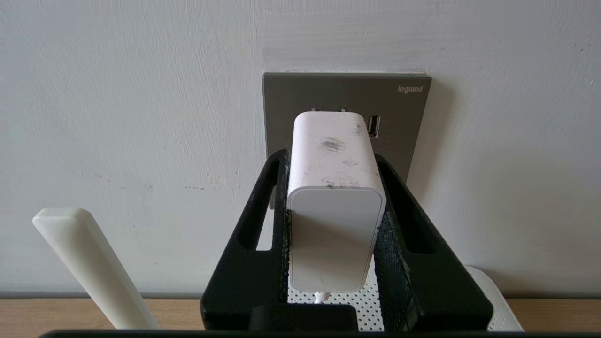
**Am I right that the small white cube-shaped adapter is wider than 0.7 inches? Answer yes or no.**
yes

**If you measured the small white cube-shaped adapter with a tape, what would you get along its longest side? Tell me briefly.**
2.8 inches.

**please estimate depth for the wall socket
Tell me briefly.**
Its depth is about 6.2 inches.

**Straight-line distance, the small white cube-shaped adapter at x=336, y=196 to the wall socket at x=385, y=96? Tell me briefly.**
approx 3.4 inches

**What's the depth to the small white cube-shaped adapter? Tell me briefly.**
That's 3.6 inches.

